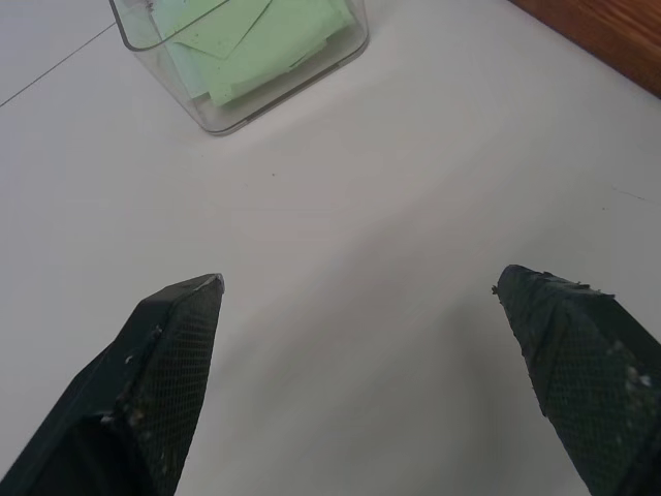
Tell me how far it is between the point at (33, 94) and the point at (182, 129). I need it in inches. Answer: 4.6 in
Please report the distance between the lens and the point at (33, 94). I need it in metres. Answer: 0.232 m
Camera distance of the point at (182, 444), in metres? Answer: 0.070 m
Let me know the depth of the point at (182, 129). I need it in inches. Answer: 7.4 in
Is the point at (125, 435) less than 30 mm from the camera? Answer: Nope
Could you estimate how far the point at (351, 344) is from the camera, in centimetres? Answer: 12.9 cm
